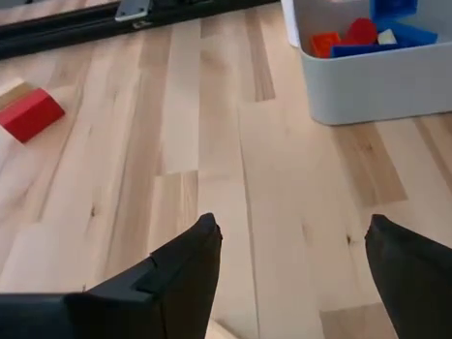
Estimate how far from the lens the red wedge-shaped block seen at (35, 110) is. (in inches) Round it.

14 in

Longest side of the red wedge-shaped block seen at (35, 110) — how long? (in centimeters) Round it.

6 cm

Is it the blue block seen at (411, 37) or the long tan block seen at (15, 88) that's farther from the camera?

the long tan block

